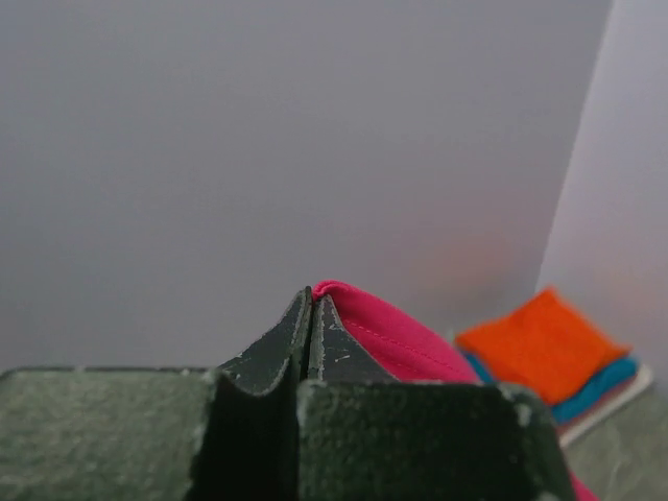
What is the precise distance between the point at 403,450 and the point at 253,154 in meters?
0.587

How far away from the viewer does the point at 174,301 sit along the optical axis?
62.8 cm

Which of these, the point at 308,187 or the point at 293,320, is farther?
the point at 308,187

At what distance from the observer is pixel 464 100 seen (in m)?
0.696

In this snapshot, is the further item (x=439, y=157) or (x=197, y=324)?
(x=439, y=157)

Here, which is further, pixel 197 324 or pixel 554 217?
pixel 554 217

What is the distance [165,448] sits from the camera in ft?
0.099

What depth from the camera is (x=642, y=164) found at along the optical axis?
2.435ft

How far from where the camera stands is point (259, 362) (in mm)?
83

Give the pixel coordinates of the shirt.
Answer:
[386,339]

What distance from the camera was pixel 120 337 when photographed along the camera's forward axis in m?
0.616

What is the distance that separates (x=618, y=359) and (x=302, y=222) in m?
0.615

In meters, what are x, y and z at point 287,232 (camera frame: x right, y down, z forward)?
(-0.072, -0.034, 0.659)

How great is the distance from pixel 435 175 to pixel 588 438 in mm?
513

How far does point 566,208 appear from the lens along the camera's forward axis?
2.945 ft

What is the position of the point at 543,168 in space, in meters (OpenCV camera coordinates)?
(0.439, -0.176, 0.845)

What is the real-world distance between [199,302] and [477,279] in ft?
1.941

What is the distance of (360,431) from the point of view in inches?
1.22
